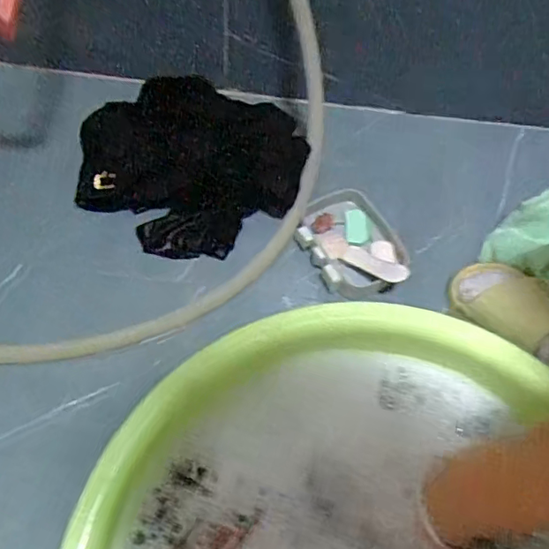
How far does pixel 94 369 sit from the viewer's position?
0.570 metres

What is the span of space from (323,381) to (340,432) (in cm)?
4.1

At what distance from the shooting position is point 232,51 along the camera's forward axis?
29.09 inches

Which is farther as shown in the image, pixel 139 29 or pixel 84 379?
pixel 139 29

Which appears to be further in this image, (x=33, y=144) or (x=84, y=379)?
(x=33, y=144)

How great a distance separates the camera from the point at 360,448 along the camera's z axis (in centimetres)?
41.4

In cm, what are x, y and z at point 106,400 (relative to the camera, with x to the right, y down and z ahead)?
(-16.9, 12.6, 55.9)

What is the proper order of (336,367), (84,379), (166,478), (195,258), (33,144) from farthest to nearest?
(33,144) → (195,258) → (84,379) → (336,367) → (166,478)

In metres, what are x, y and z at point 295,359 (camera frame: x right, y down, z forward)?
(0.016, 0.067, 0.438)

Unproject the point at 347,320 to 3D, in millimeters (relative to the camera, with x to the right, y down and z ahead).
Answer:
(57, 36, 432)

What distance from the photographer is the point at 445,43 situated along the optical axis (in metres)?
0.672

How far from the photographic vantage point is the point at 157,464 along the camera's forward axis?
399mm

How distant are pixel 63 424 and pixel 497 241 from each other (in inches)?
21.16

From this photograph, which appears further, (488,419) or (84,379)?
(84,379)

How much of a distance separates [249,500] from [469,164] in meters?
0.596

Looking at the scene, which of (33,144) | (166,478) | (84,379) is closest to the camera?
(166,478)

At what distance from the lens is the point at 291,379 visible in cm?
43.3

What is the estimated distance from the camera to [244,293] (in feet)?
2.047

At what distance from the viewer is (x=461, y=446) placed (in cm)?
42.1

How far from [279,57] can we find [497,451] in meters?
0.545

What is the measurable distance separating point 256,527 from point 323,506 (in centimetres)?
5.0

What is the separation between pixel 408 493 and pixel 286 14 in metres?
0.547

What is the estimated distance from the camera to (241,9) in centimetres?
67.6
